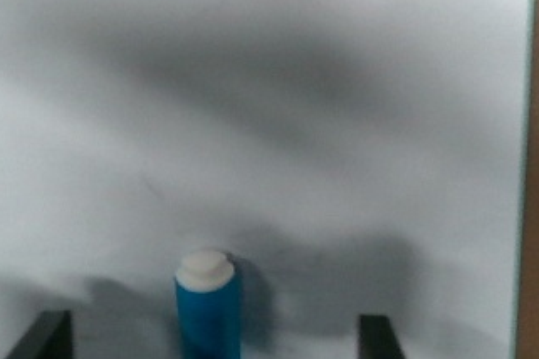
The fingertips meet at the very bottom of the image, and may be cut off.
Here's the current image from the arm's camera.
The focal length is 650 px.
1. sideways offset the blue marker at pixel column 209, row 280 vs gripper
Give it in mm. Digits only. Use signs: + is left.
+3
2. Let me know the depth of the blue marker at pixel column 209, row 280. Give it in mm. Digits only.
165
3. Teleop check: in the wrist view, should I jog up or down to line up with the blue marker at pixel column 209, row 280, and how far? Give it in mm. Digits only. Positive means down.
-15
